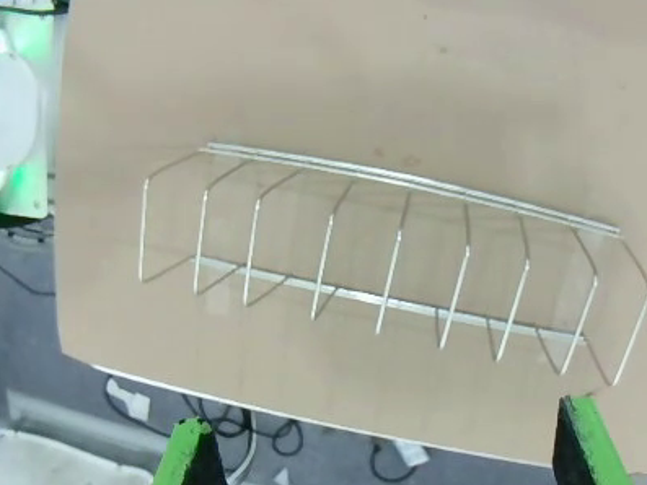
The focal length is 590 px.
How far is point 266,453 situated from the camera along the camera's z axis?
162.8 centimetres

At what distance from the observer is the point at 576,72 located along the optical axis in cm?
35.9

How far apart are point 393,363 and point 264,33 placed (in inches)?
10.28

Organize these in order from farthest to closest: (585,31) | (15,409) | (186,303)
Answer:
(15,409), (186,303), (585,31)

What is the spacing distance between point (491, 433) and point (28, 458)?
70.70 inches

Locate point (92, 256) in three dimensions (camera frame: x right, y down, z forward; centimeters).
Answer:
(-19.7, 0.9, 47.6)

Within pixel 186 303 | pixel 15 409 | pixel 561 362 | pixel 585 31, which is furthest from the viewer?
pixel 15 409

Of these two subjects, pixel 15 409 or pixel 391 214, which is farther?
pixel 15 409

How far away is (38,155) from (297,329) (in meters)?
0.391

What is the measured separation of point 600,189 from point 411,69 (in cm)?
15.3

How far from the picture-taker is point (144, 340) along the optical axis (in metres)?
0.484

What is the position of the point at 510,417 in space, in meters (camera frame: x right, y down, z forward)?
(0.143, 0.134, 0.424)

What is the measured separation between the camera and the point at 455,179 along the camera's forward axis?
39.6cm

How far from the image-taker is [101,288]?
482mm

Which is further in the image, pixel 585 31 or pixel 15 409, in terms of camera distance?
pixel 15 409

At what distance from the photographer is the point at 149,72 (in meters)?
0.428

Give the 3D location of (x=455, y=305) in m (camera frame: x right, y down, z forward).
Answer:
(0.095, 0.045, 0.417)

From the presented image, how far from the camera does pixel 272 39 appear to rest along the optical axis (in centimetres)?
40.3

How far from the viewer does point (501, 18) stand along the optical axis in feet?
1.197

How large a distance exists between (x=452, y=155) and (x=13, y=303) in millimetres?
1737

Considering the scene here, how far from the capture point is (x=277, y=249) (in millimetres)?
438

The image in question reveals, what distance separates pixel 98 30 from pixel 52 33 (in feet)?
0.666

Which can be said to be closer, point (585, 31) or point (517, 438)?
point (585, 31)
